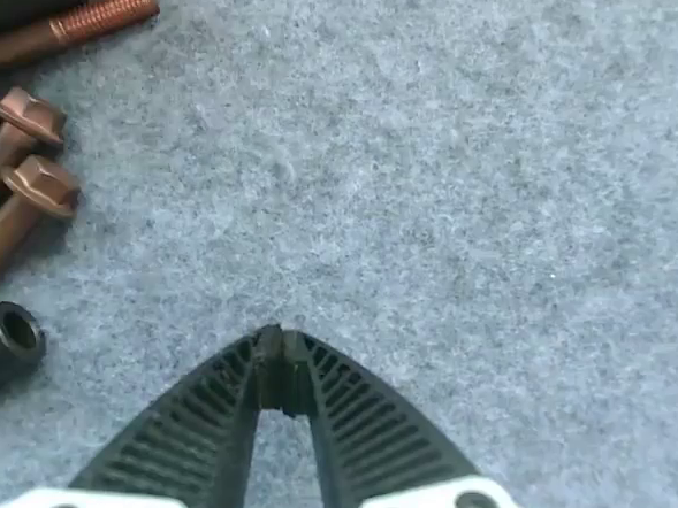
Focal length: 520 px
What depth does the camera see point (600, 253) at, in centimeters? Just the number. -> 14
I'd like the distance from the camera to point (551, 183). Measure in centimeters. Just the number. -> 14
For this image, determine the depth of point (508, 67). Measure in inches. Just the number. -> 6
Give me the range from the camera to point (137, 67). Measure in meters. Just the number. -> 0.15
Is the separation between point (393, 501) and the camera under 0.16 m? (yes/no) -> Yes
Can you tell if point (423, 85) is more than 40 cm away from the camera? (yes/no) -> No
